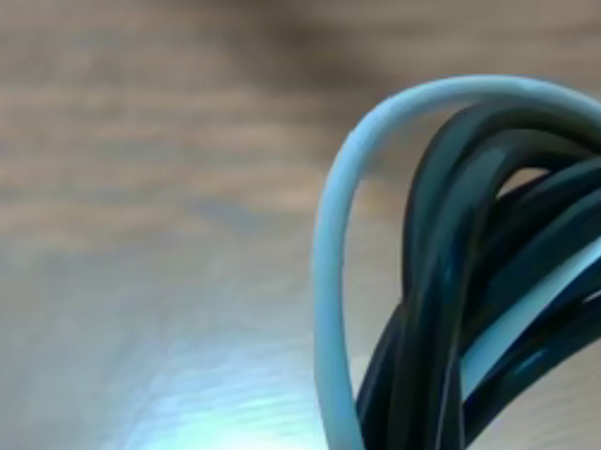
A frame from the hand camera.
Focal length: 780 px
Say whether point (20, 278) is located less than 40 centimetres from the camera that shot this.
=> yes
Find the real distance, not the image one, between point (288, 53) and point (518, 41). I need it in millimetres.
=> 82 millimetres
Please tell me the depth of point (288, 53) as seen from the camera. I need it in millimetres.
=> 266 millimetres
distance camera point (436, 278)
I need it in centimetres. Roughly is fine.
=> 9 centimetres
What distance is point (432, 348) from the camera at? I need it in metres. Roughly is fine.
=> 0.08 metres
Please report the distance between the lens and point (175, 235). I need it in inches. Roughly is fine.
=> 10 inches
